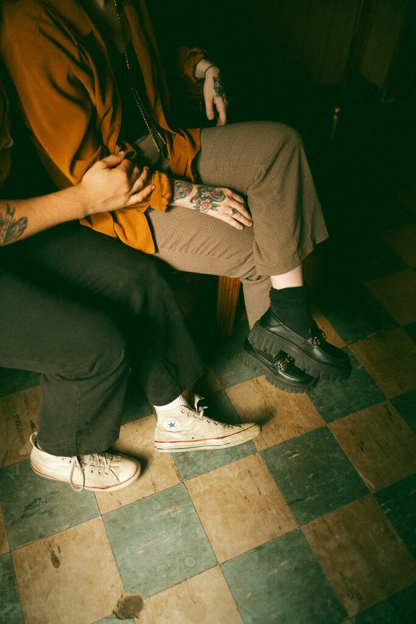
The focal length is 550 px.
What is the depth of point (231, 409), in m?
1.564
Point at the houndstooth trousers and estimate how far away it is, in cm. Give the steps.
Position in the image: (268, 206)
Endpoints: (220, 273), (284, 125)
Span in the image = √((284 - 220)² + (273 - 125)²) = 161 px
Physical span ≈ 39.8 cm
Depth = focal length · physical span / span in the image = 550 · 39.8 / 161 = 136.0 cm
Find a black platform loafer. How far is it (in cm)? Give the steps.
Position in the image: (301, 348)
Endpoints: (254, 326), (350, 372)
Span in the image = √((350 - 254)² + (372 - 326)²) = 106 px
Physical span ≈ 27.2 cm
Depth = focal length · physical span / span in the image = 550 · 27.2 / 106 = 141.1 cm
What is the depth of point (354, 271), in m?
1.933
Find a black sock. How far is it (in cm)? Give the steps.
Position in the image: (292, 308)
Endpoints: (280, 289), (309, 337)
Span in the image = √((309 - 280)² + (337 - 289)²) = 56 px
Physical span ≈ 13.9 cm
Depth = focal length · physical span / span in the image = 550 · 13.9 / 56 = 136.5 cm
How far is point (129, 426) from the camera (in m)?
1.532
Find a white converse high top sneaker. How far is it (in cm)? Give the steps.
Position in the image: (85, 469)
Endpoints: (30, 462), (137, 475)
Span in the image = √((137 - 30)² + (475 - 462)²) = 108 px
Physical span ≈ 27.3 cm
Depth = focal length · physical span / span in the image = 550 · 27.3 / 108 = 139.0 cm
